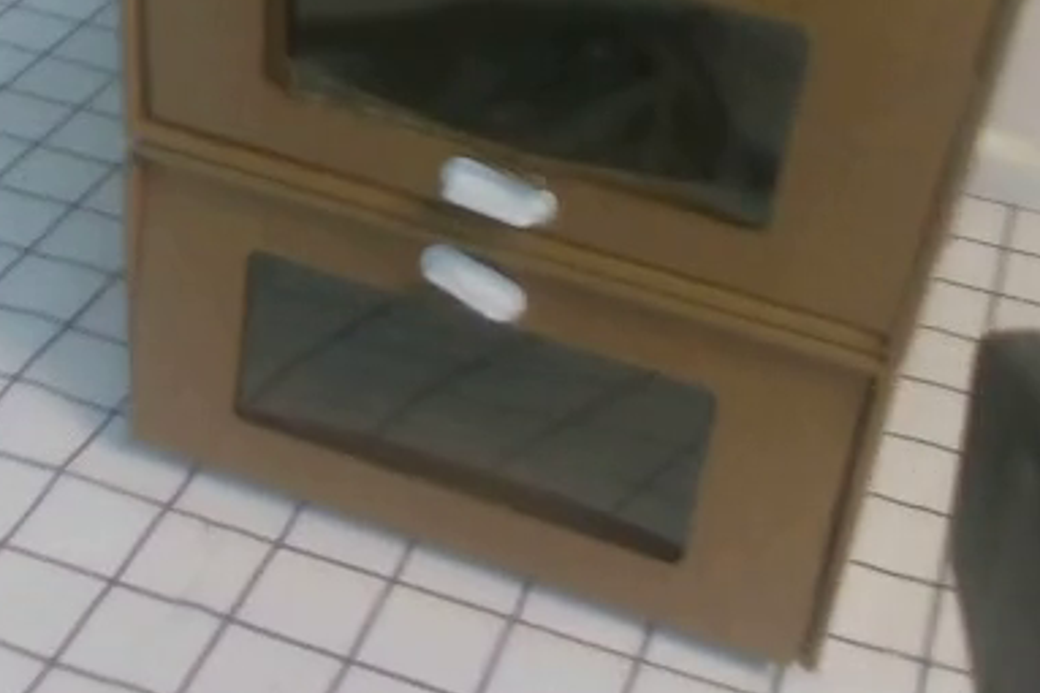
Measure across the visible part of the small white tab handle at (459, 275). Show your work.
True span ≈ 4.0 cm
Opposite edges: (422, 253), (522, 313)
Span in the image = √((522 - 422)² + (313 - 253)²) = 117 px
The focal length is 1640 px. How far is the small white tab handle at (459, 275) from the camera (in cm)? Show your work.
Distance from the camera = focal length × true span / span in the image = 1640 × 4.0 / 117 = 56.1 cm
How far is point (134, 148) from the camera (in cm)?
58.7
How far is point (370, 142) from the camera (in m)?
0.55
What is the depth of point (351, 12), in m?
0.53
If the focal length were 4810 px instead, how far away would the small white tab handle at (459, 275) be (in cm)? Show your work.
Distance from the camera = focal length × true span / span in the image = 4810 × 4.0 / 117 = 164.4 cm
